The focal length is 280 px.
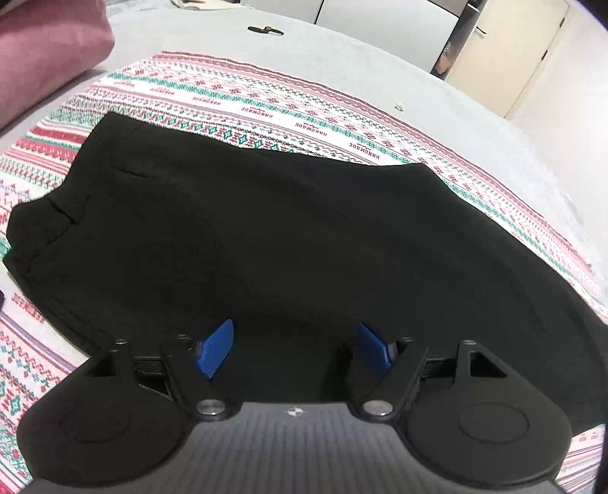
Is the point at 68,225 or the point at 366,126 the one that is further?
the point at 366,126

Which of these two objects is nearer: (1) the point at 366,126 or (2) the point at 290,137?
(2) the point at 290,137

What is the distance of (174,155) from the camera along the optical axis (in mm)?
199

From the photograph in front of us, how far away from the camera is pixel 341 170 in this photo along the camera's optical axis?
246 millimetres

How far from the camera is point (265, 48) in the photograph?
18.79 inches

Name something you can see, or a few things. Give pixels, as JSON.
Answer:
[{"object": "pink pillow", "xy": [41, 49]}]

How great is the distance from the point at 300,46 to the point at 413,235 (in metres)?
0.598

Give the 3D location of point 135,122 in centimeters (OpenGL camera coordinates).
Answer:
(-14.0, 11.4, -19.3)

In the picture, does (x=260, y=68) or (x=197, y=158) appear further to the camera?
(x=260, y=68)

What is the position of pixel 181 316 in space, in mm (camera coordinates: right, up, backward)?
(-63, -33, -141)

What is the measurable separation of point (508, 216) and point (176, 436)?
454mm

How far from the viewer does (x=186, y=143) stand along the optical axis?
0.683 ft

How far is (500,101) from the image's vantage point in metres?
1.593

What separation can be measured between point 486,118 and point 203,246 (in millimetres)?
1055

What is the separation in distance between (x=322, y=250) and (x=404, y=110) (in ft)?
1.331

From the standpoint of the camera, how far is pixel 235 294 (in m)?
0.157

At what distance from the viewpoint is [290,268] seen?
17.6 cm

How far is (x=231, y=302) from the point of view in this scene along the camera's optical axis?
153 mm
